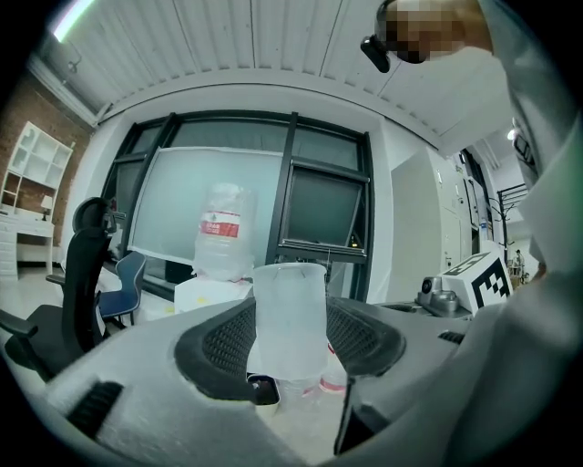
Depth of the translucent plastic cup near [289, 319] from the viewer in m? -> 0.087
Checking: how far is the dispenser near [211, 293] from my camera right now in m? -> 0.470
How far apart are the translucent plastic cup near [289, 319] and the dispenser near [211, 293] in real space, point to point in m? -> 0.521
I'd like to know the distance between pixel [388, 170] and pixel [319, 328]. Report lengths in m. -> 1.471
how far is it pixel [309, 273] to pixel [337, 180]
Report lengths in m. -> 1.479
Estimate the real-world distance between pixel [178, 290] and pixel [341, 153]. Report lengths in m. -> 1.948
